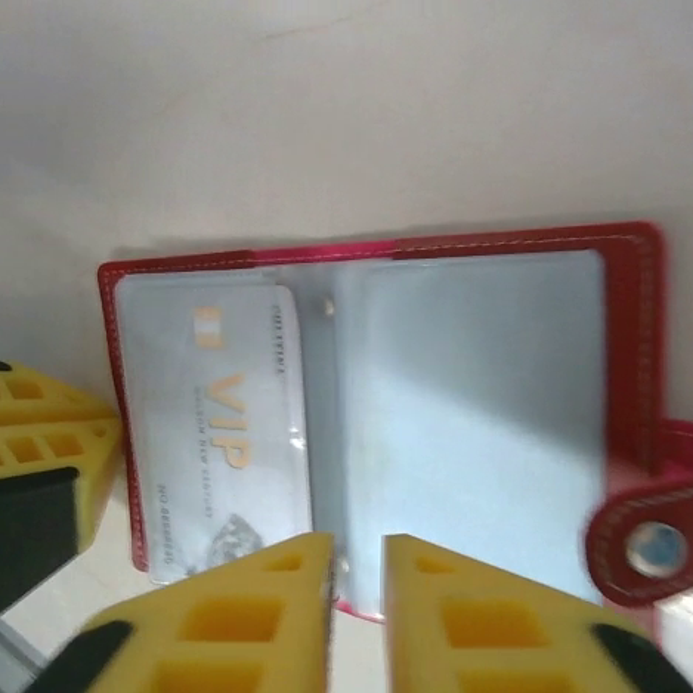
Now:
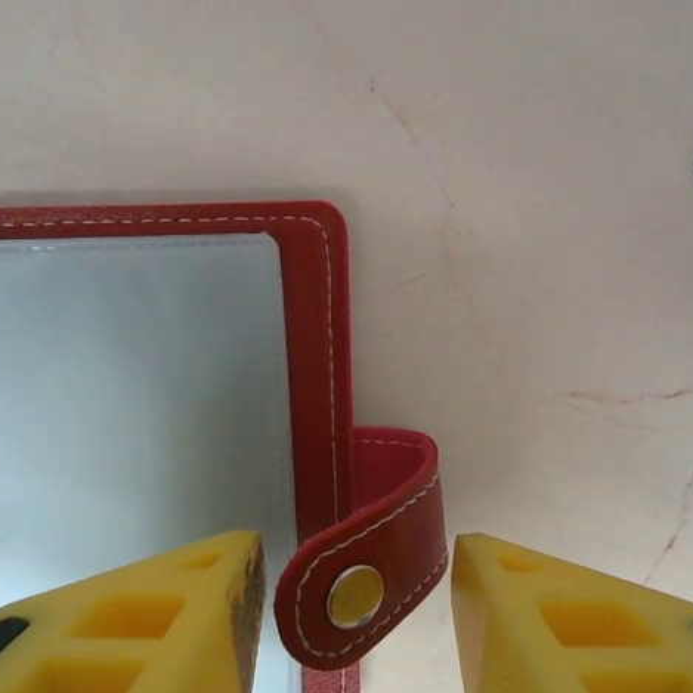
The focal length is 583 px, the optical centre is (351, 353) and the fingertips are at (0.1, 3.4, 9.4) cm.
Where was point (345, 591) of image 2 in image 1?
[646, 542]
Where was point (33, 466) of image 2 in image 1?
[413, 419]
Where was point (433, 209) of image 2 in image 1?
out of view
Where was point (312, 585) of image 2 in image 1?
[617, 528]
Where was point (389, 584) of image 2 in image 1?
[690, 549]
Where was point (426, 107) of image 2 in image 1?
out of view
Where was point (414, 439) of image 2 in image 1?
out of view
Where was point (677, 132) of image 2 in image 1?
out of view
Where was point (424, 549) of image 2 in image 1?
out of view
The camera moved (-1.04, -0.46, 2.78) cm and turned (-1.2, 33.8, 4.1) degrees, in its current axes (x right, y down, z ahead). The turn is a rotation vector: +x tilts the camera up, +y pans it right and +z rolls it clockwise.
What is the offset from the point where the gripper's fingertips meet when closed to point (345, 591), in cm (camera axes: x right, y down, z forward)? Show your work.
Same point in image 1: (646, 542)
Lens distortion: small
With the camera's turn undone = (646, 542) rotated by (1.2, -33.8, -4.1) degrees = (290, 502)
Parallax in y = 502 - 591 = -89 px
Pixels from centre = 502 - 353 = 149 px
Depth = (focal length · move down - pixels from centre · move ahead) / parallax = (583 · (-0.46) - 149 · 2.78) / (-89) = (-268.18 - 414.22) / (-89) = -682.4 / (-89) = 7.7 cm
Right of the camera = (x - centre x) · depth / focal length = (345 - 351) · 7.7 / 583 = -0.1 cm
Down from the camera = (y - centre y) · depth / focal length = (591 - 353) · 7.7 / 583 = 3.1 cm
Offset = (right, down, depth) - fingertips = (-0.1, 3.1, 7.7) - (0.1, 3.4, 9.4) = (-0.2, -0.3, -1.7) cm
Between the fingers? yes
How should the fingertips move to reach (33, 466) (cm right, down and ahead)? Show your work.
Same point in image 1: (413, 419)
Lens distortion: small
With the camera's turn undone = (413, 419) rotated by (1.2, -33.8, -4.1) degrees = (50, 422)
Parallax in y = 422 - 466 = -44 px
Pixels from centre = 422 - 353 = 69 px
Depth = (focal length · move down - pixels from centre · move ahead) / parallax = (583 · (-0.46) - 69 · 2.78) / (-44) = (-268.18 - 191.82) / (-44) = -460 / (-44) = 10.5 cm
Right of the camera = (x - centre x) · depth / focal length = (33 - 351) · 10.5 / 583 = -5.7 cm
Down from the camera = (y - centre y) · depth / focal length = (466 - 353) · 10.5 / 583 = 2.0 cm
Offset = (right, down, depth) - fingertips = (-5.7, 2.0, 10.5) - (0.1, 3.4, 9.4) = (-5.8, -1.4, 1.1) cm
Between the fingers? no
